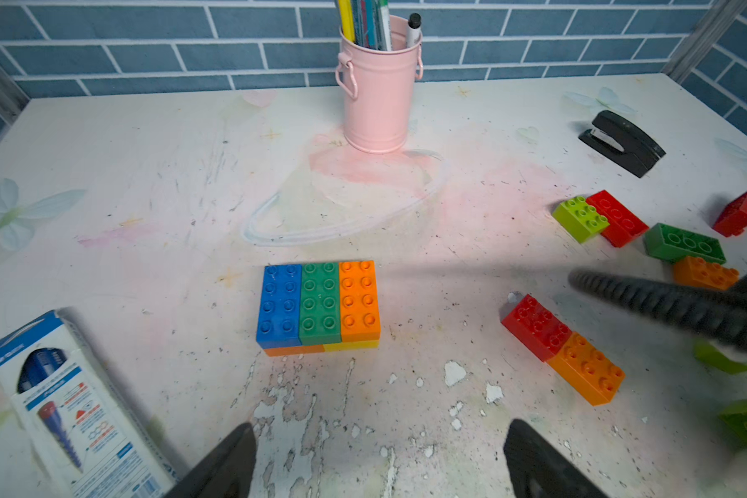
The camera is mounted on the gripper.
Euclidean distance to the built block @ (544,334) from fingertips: 21 centimeters
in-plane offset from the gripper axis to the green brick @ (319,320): left: 5 centimeters, down: 5 centimeters
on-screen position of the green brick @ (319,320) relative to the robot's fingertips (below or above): above
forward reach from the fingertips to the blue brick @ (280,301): 13 centimeters
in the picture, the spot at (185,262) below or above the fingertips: above
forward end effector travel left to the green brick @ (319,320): 12 centimeters
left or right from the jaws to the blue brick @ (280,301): left
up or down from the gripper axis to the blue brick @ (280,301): down
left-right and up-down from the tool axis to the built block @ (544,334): right: 14 centimeters, down: 7 centimeters
